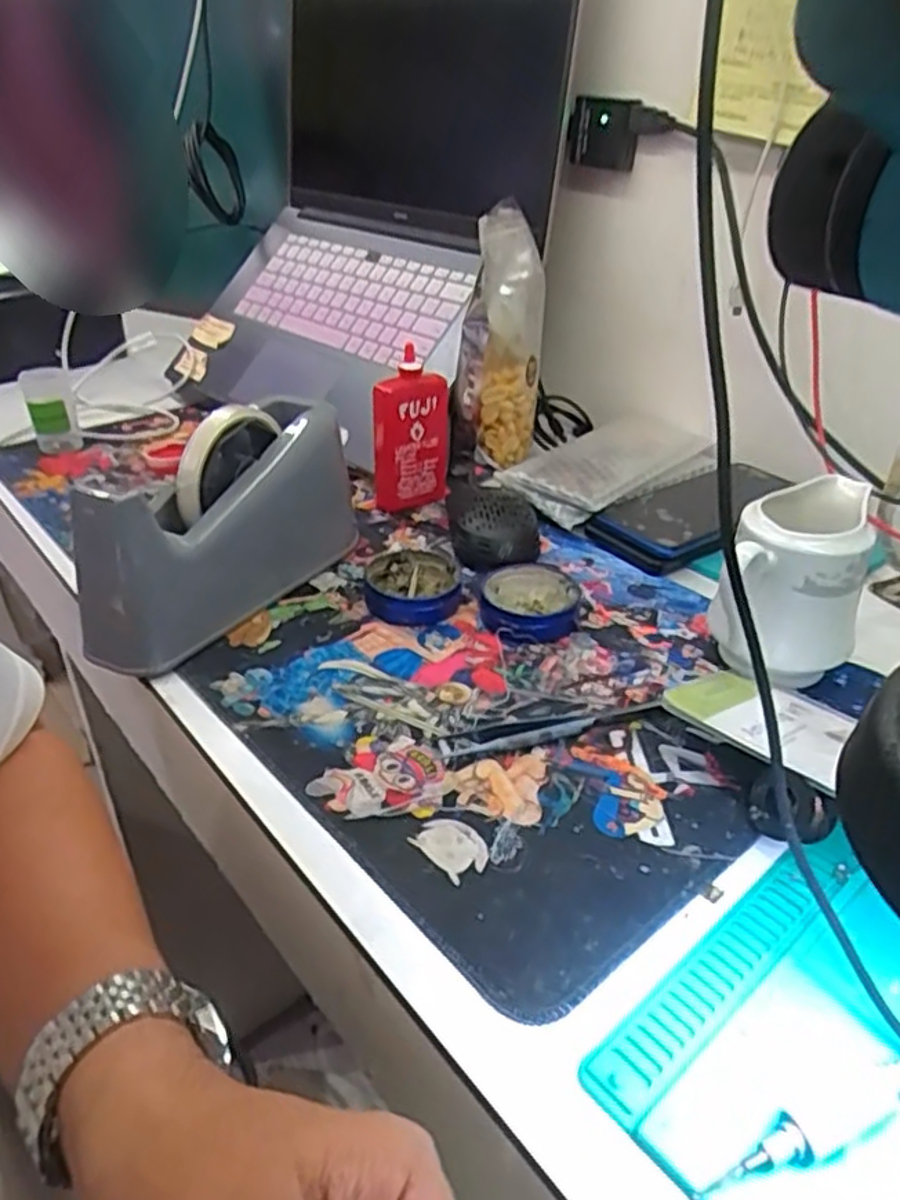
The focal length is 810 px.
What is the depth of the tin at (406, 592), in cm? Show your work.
Edge pixels: (363, 587), (461, 587)
Real size ≈ 6.3 cm
Apparent size = 461 - 363 = 98 px
Distance = focal length * real size / apparent size = 810 * 6.3 / 98 = 52.1 cm
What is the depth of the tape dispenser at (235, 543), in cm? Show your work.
Edge pixels: (78, 604), (348, 472)
Real size ≈ 18.5 cm
Apparent size = sqrt((348 - 78)^2 + (604 - 472)^2) = 301 px
Distance = focal length * real size / apparent size = 810 * 18.5 / 301 = 49.8 cm
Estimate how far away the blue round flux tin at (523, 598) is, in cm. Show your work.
Edge pixels: (478, 603), (582, 603)
Real size ≈ 6.5 cm
Apparent size = 582 - 478 = 104 px
Distance = focal length * real size / apparent size = 810 * 6.5 / 104 = 50.6 cm
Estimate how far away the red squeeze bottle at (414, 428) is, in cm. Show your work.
Edge pixels: (410, 341), (410, 510)
Real size ≈ 12.9 cm
Apparent size = 510 - 341 = 169 px
Distance = focal length * real size / apparent size = 810 * 12.9 / 169 = 61.8 cm
